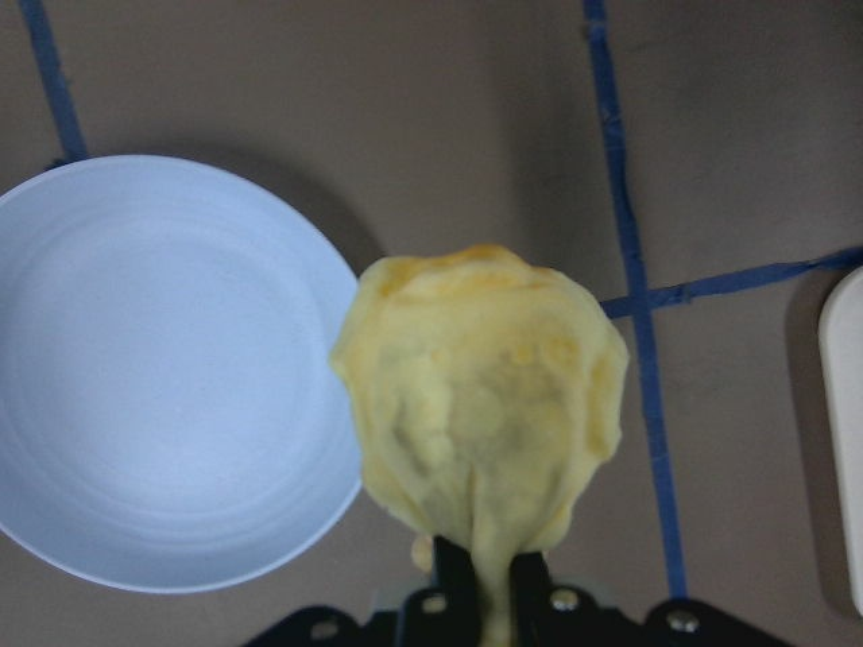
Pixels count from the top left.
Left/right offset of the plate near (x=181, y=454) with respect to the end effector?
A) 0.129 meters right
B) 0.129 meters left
B
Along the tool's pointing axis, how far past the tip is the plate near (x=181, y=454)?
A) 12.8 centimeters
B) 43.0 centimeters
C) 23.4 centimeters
A
